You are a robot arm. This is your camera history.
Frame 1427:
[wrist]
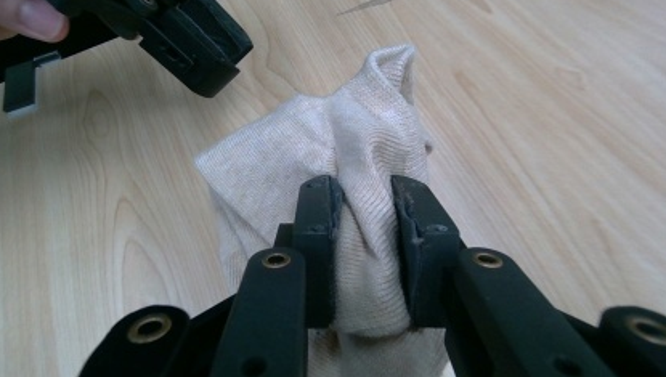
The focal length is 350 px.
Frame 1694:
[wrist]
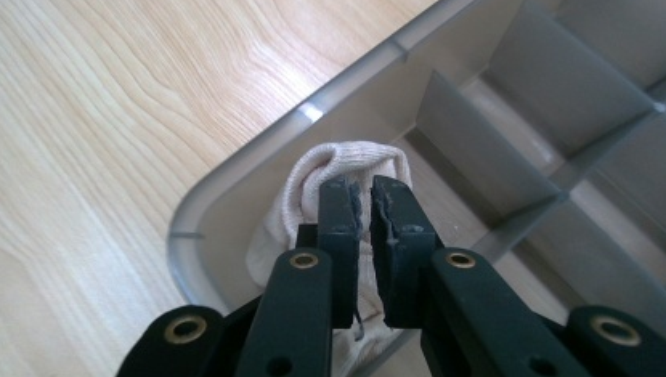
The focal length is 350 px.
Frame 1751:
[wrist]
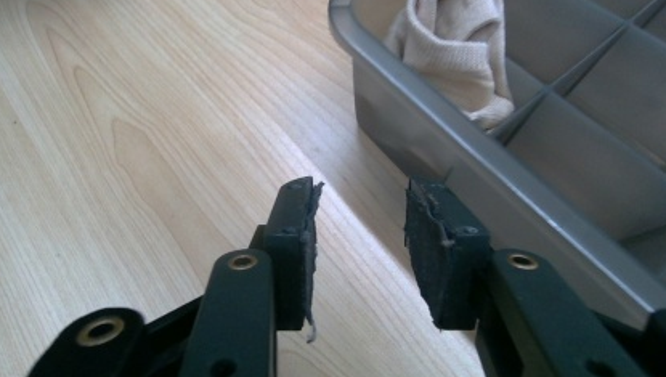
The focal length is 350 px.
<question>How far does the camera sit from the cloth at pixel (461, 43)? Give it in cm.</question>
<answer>14.4</answer>
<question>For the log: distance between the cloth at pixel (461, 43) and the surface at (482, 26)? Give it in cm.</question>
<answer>1.5</answer>
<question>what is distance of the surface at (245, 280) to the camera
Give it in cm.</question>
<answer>6.4</answer>
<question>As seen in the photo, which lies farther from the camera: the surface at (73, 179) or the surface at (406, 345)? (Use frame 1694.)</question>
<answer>surface at (73, 179)</answer>
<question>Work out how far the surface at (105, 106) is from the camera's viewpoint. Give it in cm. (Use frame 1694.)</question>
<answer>20.8</answer>
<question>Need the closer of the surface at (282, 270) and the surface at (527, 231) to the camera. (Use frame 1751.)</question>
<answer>surface at (282, 270)</answer>
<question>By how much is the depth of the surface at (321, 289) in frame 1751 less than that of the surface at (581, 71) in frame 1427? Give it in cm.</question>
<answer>4.5</answer>
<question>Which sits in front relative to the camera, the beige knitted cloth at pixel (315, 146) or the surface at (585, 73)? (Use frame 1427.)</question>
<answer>beige knitted cloth at pixel (315, 146)</answer>
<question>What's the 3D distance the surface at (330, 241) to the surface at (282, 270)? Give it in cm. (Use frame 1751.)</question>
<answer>10.7</answer>
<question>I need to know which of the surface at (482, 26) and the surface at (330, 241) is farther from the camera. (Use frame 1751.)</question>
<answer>surface at (330, 241)</answer>
